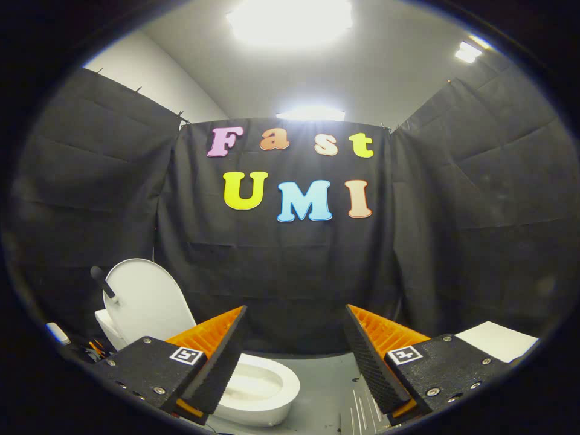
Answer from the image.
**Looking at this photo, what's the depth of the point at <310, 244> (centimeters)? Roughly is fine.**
It's 127 centimeters away.

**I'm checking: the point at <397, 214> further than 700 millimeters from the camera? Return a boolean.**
True

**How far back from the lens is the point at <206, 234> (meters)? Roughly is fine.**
Depth: 1.26 meters.

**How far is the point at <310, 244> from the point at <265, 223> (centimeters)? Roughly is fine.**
Best guess: 33 centimeters.

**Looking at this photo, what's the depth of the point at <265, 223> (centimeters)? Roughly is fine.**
Around 130 centimeters.

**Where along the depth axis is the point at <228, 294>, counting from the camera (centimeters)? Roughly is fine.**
The depth is 119 centimeters.

